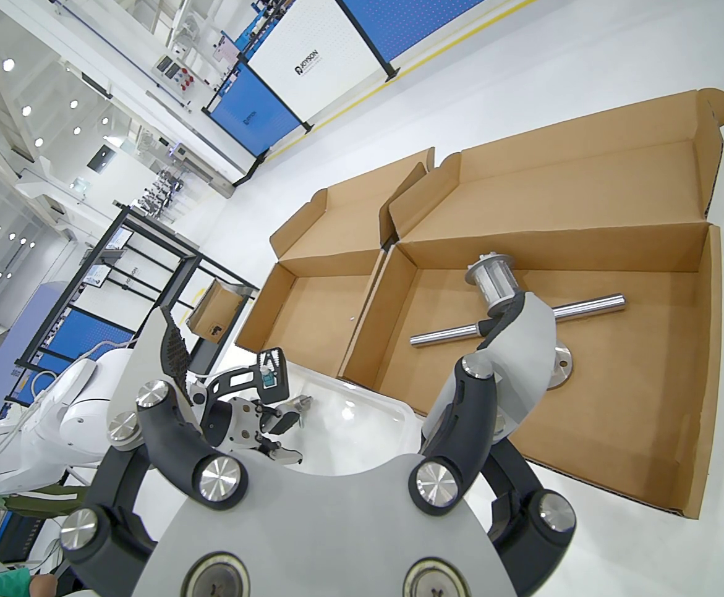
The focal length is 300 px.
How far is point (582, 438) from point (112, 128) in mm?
6283

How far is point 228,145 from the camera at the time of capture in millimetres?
3738

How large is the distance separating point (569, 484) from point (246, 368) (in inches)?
13.94

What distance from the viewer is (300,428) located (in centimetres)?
48.7

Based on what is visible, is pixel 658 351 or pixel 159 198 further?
pixel 159 198

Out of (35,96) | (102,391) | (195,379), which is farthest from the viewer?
(35,96)

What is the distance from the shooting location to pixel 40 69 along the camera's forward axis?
3.281 metres

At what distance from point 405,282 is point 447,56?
107.64 inches

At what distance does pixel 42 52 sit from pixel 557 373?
623.2cm

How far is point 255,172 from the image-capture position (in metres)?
4.067

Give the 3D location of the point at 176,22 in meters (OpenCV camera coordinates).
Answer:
(-2.645, -3.928, 3.682)

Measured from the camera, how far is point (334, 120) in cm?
315.6

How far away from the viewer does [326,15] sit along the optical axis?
2462 millimetres

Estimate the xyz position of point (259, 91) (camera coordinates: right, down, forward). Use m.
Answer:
(-1.206, -2.449, 3.278)

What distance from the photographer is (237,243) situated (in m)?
3.128

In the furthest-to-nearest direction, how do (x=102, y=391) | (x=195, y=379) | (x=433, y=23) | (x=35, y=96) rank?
(x=35, y=96)
(x=433, y=23)
(x=195, y=379)
(x=102, y=391)

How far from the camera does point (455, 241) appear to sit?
15.36 inches

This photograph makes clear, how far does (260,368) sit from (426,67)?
2.985 metres

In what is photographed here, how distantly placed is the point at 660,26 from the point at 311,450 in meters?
2.154

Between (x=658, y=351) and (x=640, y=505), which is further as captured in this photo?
(x=658, y=351)

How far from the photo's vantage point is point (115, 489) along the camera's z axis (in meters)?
0.068

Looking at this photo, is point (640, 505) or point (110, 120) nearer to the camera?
point (640, 505)

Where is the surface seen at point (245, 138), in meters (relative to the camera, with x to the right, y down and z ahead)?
(-1.616, -2.209, 3.895)
